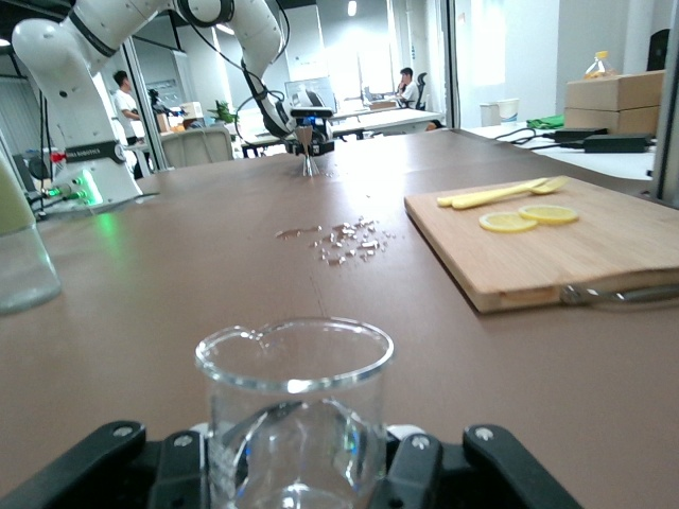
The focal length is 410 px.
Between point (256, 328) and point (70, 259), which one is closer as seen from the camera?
point (256, 328)

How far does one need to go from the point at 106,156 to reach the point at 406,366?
0.96m

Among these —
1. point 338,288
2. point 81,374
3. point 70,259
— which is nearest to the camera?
point 81,374

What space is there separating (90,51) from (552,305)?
1052mm

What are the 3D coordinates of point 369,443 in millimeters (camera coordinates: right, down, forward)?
(8, 53, 115)

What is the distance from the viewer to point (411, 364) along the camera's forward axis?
0.26 meters

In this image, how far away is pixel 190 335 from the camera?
0.34 metres

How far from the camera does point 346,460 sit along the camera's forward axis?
4.23 inches

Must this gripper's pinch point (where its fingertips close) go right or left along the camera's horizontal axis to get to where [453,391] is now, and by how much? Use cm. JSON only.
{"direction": "right", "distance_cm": 7.4}

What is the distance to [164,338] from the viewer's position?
338mm

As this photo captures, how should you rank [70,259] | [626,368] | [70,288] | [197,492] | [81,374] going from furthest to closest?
1. [70,259]
2. [70,288]
3. [81,374]
4. [626,368]
5. [197,492]

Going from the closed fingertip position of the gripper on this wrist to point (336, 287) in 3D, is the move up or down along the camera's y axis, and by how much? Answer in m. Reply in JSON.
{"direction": "up", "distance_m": 0.030}

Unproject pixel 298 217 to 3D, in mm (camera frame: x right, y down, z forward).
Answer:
(-69, -61, 652)

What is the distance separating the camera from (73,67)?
852mm

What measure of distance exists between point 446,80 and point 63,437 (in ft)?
5.30

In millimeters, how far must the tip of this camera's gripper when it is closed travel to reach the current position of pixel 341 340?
36

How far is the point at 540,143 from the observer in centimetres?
104.0

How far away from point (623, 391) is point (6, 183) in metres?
0.56

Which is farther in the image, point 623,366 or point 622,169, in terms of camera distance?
point 622,169

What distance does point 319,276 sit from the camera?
0.42 meters

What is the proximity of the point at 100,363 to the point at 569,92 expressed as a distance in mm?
1257

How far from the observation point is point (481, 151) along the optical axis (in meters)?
1.00

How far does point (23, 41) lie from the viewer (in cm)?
78.5

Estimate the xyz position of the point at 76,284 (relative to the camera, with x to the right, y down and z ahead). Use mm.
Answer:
(-322, 35, 493)

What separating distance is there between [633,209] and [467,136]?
95.6 cm

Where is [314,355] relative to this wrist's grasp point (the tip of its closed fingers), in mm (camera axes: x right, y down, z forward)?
(-1, -16, 18)

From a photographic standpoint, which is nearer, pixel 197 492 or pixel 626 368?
pixel 197 492
